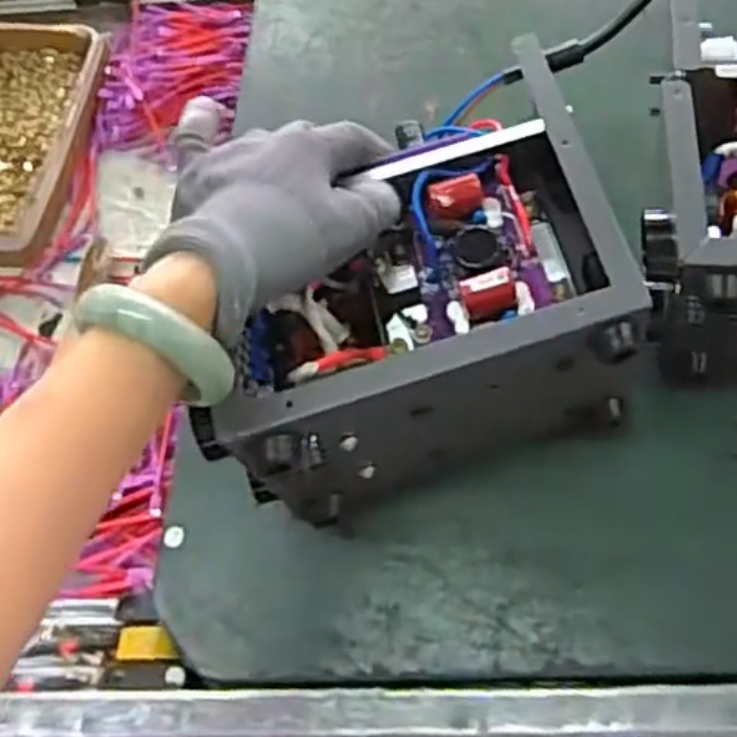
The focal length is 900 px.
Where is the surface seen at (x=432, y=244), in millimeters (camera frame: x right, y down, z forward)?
(34, -66, 462)

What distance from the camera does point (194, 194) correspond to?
438 millimetres

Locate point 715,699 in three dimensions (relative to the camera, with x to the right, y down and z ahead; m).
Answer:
(0.186, 0.167, 0.505)

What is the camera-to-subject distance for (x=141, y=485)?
674 millimetres

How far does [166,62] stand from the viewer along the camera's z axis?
794mm

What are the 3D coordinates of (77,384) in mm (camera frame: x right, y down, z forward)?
(-104, 1, 357)

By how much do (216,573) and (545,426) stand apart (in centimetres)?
20.9

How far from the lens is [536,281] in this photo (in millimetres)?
458

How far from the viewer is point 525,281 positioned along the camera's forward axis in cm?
45.9

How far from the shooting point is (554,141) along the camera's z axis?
449mm

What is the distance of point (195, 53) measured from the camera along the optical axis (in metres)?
0.789

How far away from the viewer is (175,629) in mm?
578

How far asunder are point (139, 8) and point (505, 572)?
60.1 cm

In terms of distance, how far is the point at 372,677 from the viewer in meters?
0.538
